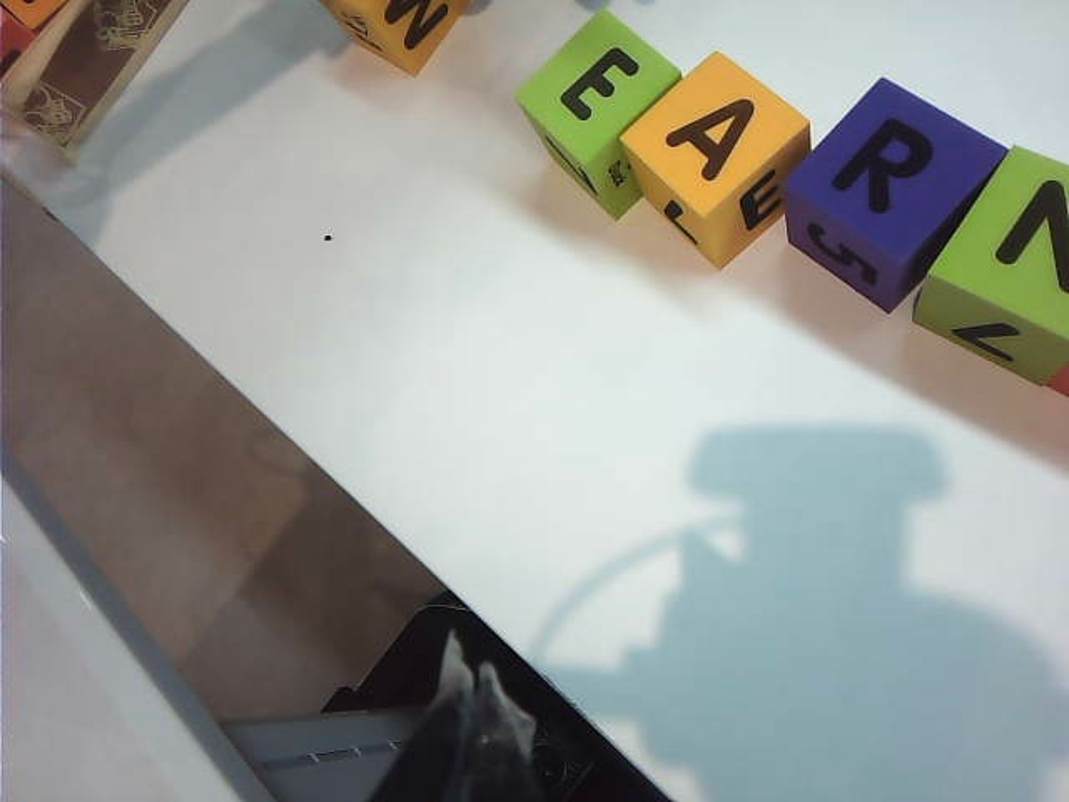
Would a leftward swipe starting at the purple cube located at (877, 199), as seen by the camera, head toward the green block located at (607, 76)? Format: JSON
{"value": "yes"}
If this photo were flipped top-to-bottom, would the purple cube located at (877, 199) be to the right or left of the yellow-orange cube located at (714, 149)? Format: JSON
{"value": "right"}
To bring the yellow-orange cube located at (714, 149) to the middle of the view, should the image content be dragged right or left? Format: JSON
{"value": "left"}
